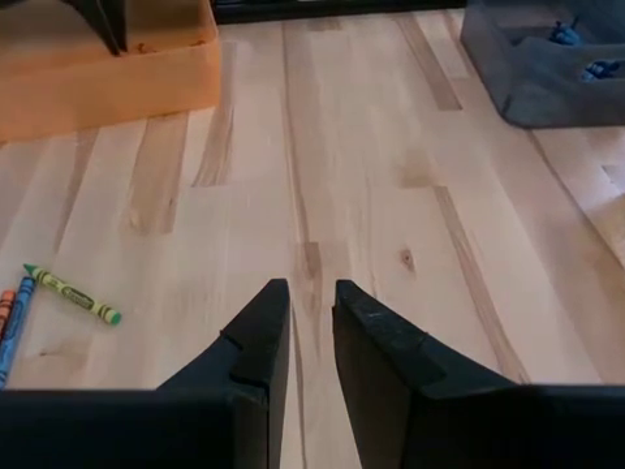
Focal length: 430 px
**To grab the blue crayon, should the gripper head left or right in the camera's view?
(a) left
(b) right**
(a)

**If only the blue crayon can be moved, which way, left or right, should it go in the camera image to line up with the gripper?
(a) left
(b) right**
(b)

